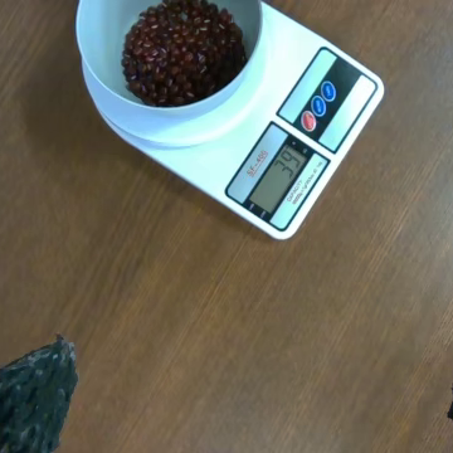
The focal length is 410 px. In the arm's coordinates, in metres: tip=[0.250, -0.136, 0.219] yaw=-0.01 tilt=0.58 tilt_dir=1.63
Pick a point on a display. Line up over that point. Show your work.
Display: at (286, 167)
Spot straight below the gripper: (283, 305)
Error right in the picture ≈ 0.002 m
Error up in the picture ≈ 0.106 m
Picture right, in the arm's axes = (cos(yaw), sin(yaw)) = (cos(-0.01), sin(-0.01)) = (1.000, -0.010)
Picture up, in the arm's axes = (-sin(yaw), cos(yaw)) = (0.010, 1.000)
Move = error right · picture right + error up · picture up = 0.002 · (1.000, -0.010) + 0.106 · (0.010, 1.000) = (0.003, 0.106) m
New position = tip + move = (0.250, -0.136) + (0.003, 0.106) = (0.253, -0.030) m
Length of the move = √(0.003² + 0.106²) = 0.106 m
Lined up already (within 0.02 m)? 0.106 ≥ 0.02, so no
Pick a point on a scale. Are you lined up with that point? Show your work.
Scale: at (286, 126)
Spot straight below the gripper: (283, 305)
Error right in the picture ≈ 0.003 m
Error up in the picture ≈ 0.138 m
Picture right, in the arm's axes = (cos(yaw), sin(yaw)) = (cos(-0.01), sin(-0.01)) = (1.000, -0.010)
Picture up, in the arm's axes = (-sin(yaw), cos(yaw)) = (0.010, 1.000)
Move = error right · picture right + error up · picture up = 0.003 · (1.000, -0.010) + 0.138 · (0.010, 1.000) = (0.004, 0.138) m
New position = tip + move = (0.250, -0.136) + (0.004, 0.138) = (0.254, 0.002) m
Length of the move = √(0.004² + 0.138²) = 0.138 m
Lined up (within 0.02 m)? 0.138 ≥ 0.02, so no
